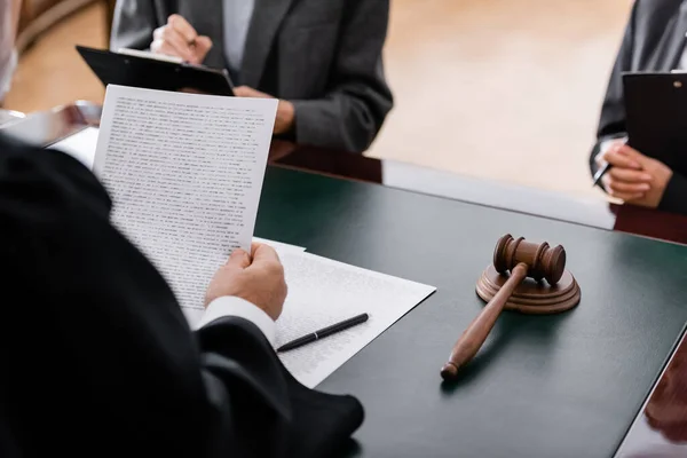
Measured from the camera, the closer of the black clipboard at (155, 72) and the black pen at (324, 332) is the black pen.
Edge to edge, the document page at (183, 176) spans 0.2 m.
